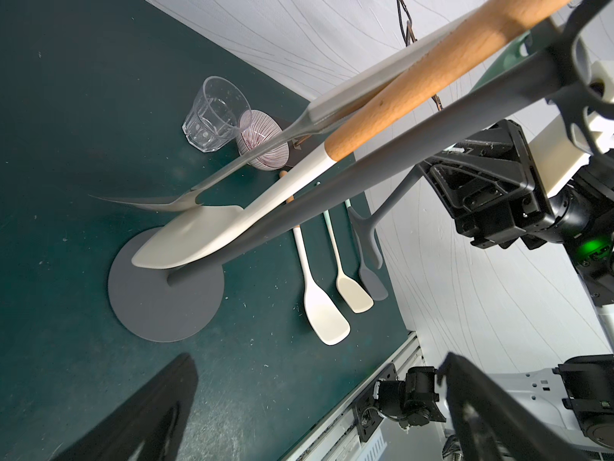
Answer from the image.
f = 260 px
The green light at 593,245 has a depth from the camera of 22.4 centimetres.
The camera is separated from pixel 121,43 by 39.3 centimetres.
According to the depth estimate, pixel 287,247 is 51.9 centimetres from the camera.
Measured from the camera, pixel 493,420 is 7.0 centimetres away.
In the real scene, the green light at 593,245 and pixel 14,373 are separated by 52.4 centimetres, point to point.
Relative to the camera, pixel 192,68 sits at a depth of 48.0 centimetres.
